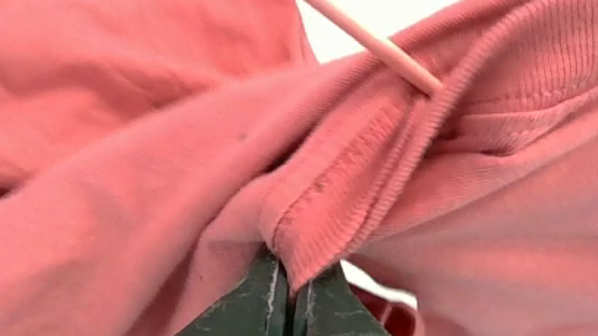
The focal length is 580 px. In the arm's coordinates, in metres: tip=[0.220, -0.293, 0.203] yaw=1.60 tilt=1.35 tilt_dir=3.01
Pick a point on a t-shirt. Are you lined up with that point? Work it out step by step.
T-shirt: pixel (349, 174)
Where the gripper would land if lowered straight down: (302, 253)
Error right in the image ~ -0.010 m, ignoring height (the point only appears right of the landing spot because of the viewpoint)
Error up in the image ~ 0.007 m
Image right, in the arm's axes = (cos(yaw), sin(yaw)) = (cos(1.60), sin(1.60)) = (-0.029, 1.000)
Image up, in the arm's axes = (-sin(yaw), cos(yaw)) = (-1.000, -0.029)
Move = error right * image right + error up * image up = -0.010 * (-0.029, 1.000) + 0.007 * (-1.000, -0.029) = (-0.007, -0.010) m
Target = tip + move = (0.220, -0.293) + (-0.007, -0.010) = (0.213, -0.303) m
Length of the move = sqrt((-0.007)**2 + (-0.010)**2) = 0.012 m
Lined up (within 0.02 m)? 0.012 < 0.02, so yes
